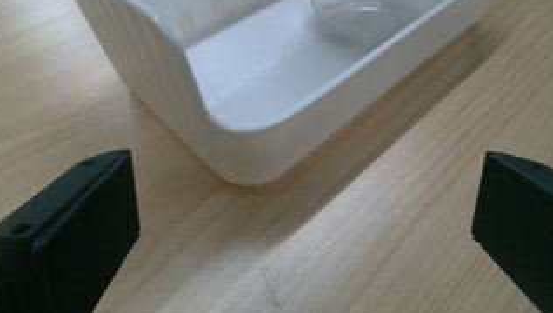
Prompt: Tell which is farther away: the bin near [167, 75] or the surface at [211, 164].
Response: The surface at [211, 164], I'd say.

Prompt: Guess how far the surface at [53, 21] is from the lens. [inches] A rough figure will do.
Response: Maybe 11 inches.

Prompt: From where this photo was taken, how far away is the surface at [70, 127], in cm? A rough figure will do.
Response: Its depth is about 21 centimeters.

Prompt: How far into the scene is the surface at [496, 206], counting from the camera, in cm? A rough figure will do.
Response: Roughly 9 centimeters from the viewpoint.

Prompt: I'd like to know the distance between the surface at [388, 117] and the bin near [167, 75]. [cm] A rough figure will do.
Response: Close to 12 centimeters.

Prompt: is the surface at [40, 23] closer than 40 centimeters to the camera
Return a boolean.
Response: true

